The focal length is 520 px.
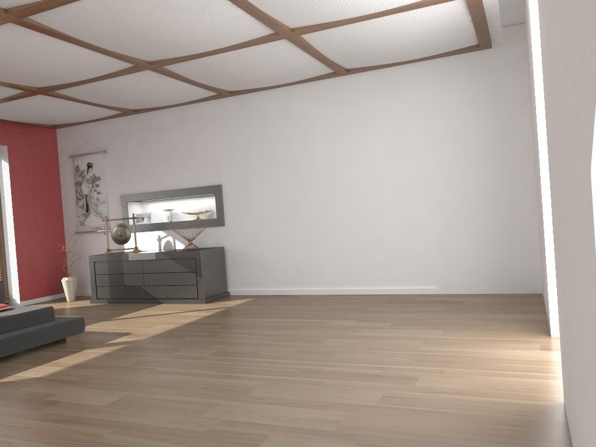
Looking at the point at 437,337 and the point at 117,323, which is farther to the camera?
the point at 117,323

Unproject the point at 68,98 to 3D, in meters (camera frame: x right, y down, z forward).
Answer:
(-2.48, -1.35, 5.57)

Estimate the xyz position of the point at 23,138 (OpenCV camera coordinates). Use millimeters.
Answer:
(-3686, -1138, 6933)

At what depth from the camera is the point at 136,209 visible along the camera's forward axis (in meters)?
7.12

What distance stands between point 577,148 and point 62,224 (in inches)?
295

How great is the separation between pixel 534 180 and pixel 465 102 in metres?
1.02

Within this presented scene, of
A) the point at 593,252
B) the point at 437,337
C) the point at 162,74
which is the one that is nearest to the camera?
the point at 593,252

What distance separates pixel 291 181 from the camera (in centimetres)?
598

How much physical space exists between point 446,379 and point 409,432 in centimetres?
69

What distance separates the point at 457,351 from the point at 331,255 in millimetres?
2707

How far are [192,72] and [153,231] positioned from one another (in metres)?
2.59

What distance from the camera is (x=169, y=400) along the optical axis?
273cm

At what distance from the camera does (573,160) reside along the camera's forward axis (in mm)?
1186

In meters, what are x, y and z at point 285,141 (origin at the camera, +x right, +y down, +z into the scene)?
(-0.15, -0.96, 5.99)

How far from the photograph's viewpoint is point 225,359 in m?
3.45

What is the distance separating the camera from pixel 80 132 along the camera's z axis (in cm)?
725

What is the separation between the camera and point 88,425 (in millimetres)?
2457

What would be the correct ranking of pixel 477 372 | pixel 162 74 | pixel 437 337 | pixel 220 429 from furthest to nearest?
1. pixel 162 74
2. pixel 437 337
3. pixel 477 372
4. pixel 220 429

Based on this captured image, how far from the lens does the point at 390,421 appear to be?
2248mm

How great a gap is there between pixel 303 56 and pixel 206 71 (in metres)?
0.94

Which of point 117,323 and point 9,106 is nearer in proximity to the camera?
point 117,323

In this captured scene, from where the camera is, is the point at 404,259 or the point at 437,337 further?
the point at 404,259

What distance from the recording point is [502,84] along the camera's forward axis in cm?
504
